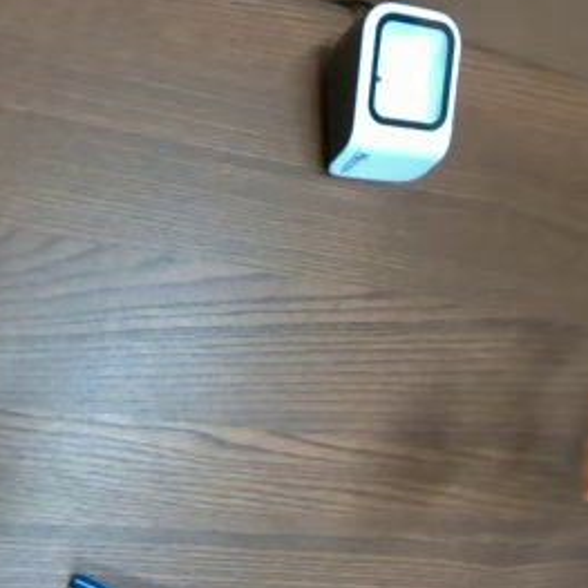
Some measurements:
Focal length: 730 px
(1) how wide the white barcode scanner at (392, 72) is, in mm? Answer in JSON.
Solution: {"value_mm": 103}
